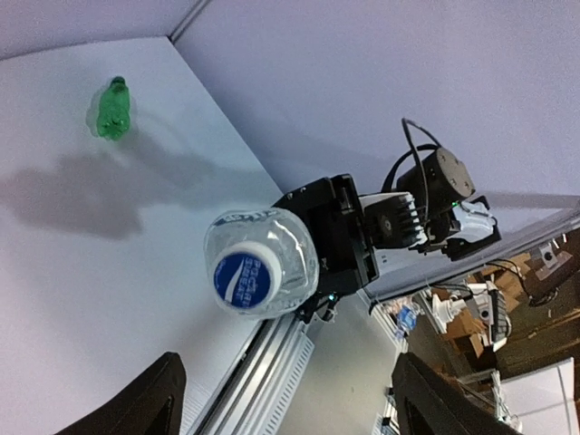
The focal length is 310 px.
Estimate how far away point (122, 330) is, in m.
0.380
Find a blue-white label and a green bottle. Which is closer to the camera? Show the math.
Blue-white label: at (242, 280), depth ≈ 12.6 cm
Green bottle: at (113, 121), depth ≈ 44.4 cm
Comparison: 12.6 < 44.4
Closer: blue-white label
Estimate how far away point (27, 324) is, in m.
0.278
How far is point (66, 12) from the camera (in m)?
0.390
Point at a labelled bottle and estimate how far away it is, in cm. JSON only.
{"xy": [263, 266], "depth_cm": 12.6}
